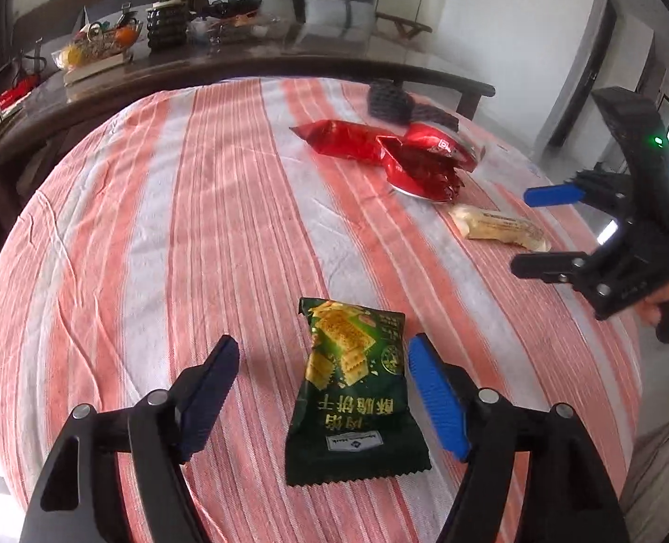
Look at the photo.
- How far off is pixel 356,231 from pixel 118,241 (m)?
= 0.154
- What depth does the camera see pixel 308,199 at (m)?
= 0.193
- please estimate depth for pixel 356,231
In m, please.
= 0.182
